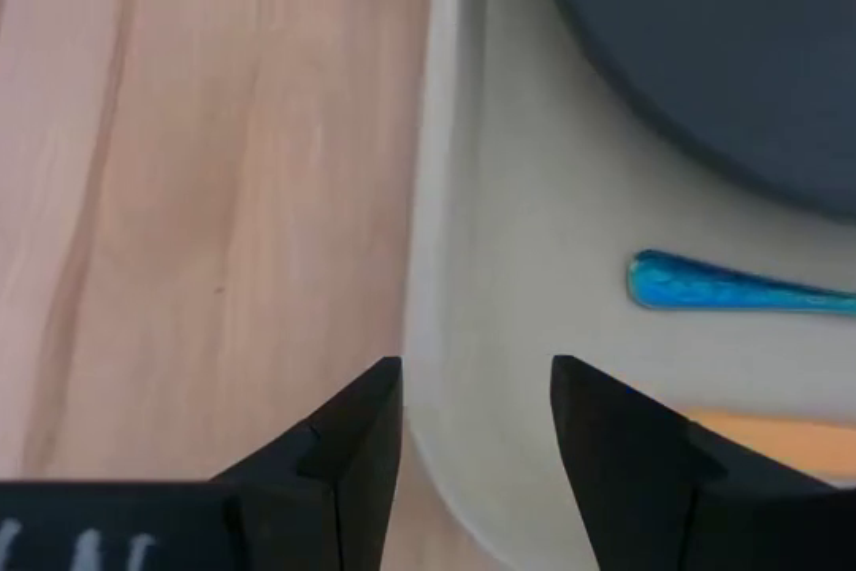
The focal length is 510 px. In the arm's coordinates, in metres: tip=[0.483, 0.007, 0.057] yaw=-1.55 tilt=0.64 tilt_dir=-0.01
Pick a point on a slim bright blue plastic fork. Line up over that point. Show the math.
Slim bright blue plastic fork: pixel (780, 289)
Spot straight below the gripper: (457, 392)
Offset right in the image ≈ 0.109 m
Offset up in the image ≈ 0.034 m
Image right, in the arm's axes = (cos(yaw), sin(yaw)) = (cos(-1.55), sin(-1.55)) = (0.021, -1.000)
Image up, in the arm's axes = (-sin(yaw), cos(yaw)) = (1.000, 0.021)
Move = offset right * image right + offset up * image up = 0.109 * (0.021, -1.000) + 0.034 * (1.000, 0.021) = (0.036, -0.108) m
Target = tip + move = (0.483, 0.007) + (0.036, -0.108) = (0.519, -0.101) m
Distance to move = sqrt(0.036^2 + (-0.108)^2) = 0.114 m
Lined up before moving (within 0.02 m)? 0.114 >= 0.02, so no
